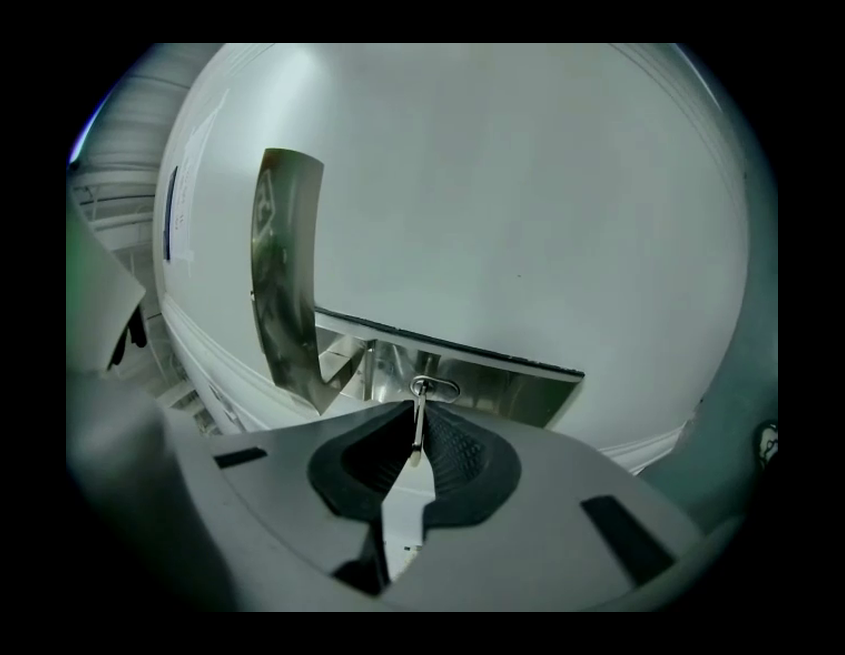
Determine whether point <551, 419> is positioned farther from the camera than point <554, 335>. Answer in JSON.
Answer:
{"answer": true}
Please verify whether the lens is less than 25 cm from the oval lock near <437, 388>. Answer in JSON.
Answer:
{"answer": true}
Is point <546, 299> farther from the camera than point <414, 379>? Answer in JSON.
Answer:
{"answer": false}
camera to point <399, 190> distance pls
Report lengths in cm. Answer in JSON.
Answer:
{"answer_cm": 8.6}
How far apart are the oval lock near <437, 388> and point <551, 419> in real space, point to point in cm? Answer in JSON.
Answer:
{"answer_cm": 12.1}
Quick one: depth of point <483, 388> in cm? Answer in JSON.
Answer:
{"answer_cm": 11.7}
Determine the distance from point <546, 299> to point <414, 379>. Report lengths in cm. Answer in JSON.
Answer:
{"answer_cm": 11.2}
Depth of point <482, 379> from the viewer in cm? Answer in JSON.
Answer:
{"answer_cm": 11.4}
